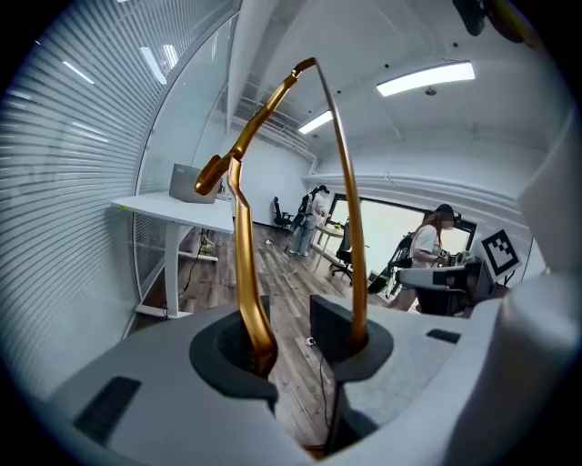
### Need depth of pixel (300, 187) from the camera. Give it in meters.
4.901 m.

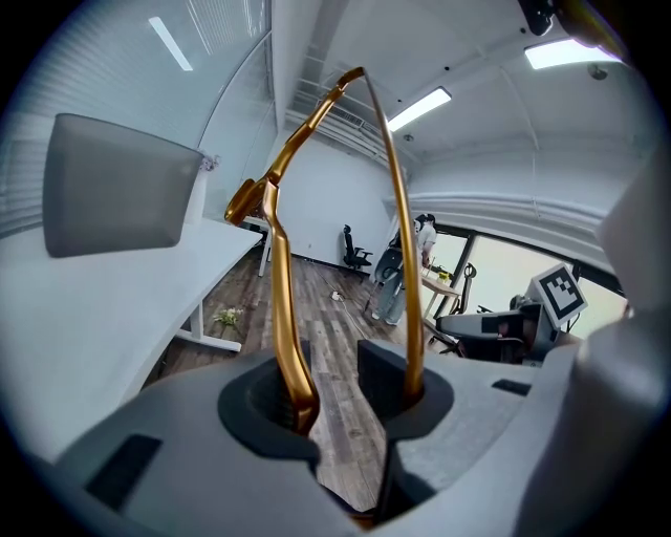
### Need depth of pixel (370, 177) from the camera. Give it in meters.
3.557 m.

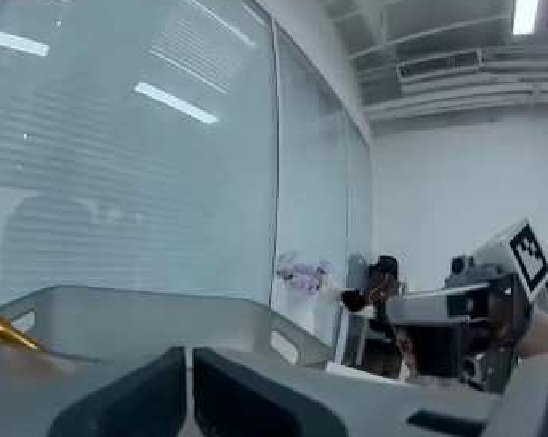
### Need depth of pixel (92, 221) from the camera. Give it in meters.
0.434 m.

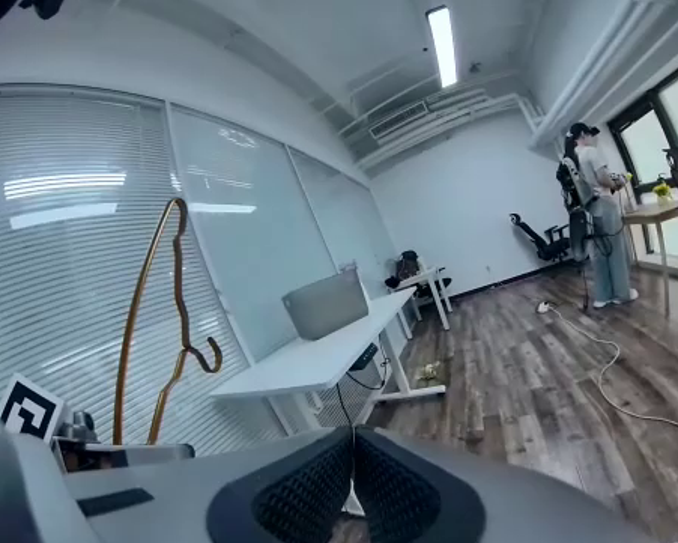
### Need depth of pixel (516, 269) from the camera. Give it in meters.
3.160 m.

